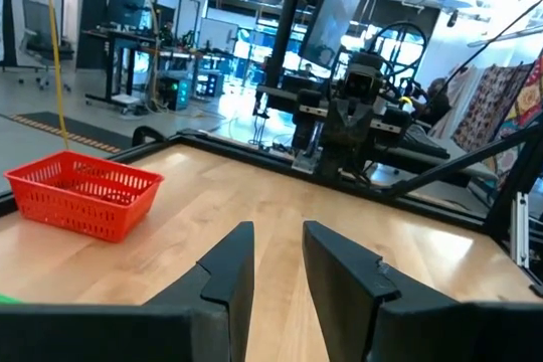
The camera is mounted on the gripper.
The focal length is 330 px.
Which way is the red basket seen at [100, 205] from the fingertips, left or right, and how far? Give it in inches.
left by 6.8 inches
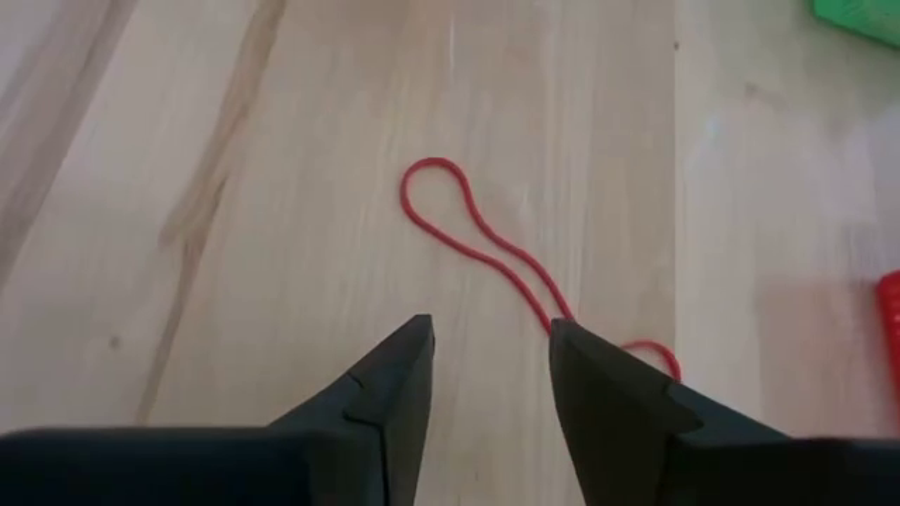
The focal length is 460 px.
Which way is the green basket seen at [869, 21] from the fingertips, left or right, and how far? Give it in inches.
right by 9.7 inches
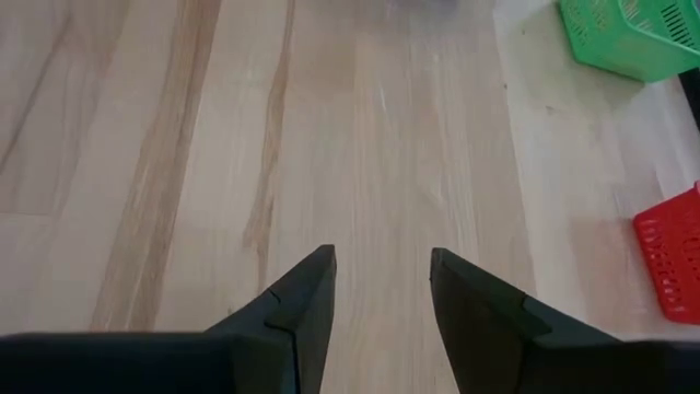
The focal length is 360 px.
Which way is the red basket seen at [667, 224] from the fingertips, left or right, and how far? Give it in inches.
right by 9.6 inches
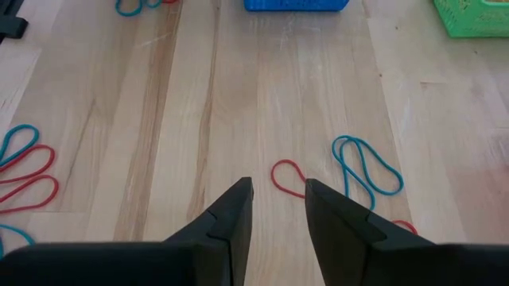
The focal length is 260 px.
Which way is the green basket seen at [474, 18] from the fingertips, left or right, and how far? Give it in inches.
right by 9.4 inches
